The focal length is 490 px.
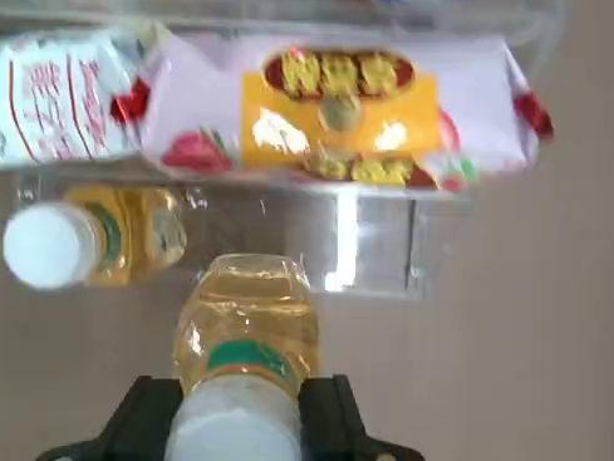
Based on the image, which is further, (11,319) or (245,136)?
(11,319)

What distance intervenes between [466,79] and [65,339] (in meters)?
0.353

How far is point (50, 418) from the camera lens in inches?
15.32

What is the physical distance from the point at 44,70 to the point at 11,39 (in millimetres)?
27

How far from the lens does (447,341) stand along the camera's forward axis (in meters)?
0.394

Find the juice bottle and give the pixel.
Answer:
[244,334]

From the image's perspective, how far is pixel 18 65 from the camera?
0.203 m

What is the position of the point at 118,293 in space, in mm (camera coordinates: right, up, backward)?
(-152, -51, -382)

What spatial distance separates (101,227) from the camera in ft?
0.793

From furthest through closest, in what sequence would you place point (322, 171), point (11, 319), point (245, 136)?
point (11, 319)
point (322, 171)
point (245, 136)

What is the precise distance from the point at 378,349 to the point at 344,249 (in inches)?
3.40

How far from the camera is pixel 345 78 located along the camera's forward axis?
0.202 m

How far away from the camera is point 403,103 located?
0.202 meters

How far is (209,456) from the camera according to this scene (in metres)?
0.111

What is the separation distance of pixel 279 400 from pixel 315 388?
1.4cm

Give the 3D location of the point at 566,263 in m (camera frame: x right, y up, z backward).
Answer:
(0.203, -0.026, -0.391)

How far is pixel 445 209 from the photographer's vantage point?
384mm
